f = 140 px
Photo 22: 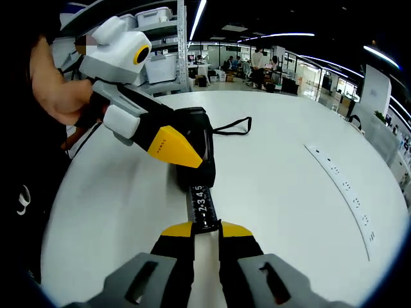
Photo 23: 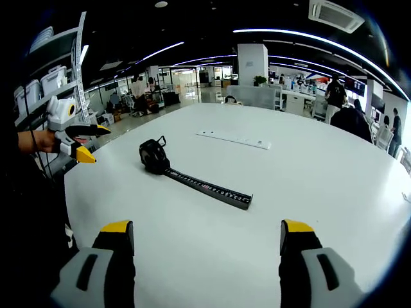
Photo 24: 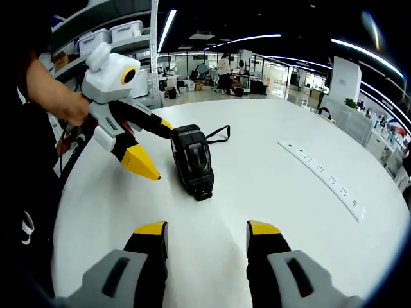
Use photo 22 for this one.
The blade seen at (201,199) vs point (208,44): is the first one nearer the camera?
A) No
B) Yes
B

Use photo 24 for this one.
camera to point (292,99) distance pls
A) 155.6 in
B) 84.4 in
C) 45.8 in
A

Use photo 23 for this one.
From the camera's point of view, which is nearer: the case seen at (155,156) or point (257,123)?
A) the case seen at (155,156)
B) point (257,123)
A

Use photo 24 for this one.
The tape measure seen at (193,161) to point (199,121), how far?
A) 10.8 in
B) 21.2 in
A

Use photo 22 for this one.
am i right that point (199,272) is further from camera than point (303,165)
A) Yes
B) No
B

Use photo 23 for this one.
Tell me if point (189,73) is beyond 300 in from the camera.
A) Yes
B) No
B

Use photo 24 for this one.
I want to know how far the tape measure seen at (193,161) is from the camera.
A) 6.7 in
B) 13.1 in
A

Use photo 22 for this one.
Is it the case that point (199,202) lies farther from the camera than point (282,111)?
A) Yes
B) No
B

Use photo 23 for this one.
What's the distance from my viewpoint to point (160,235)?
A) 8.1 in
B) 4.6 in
A

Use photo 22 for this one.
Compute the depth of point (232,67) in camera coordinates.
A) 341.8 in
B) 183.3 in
B

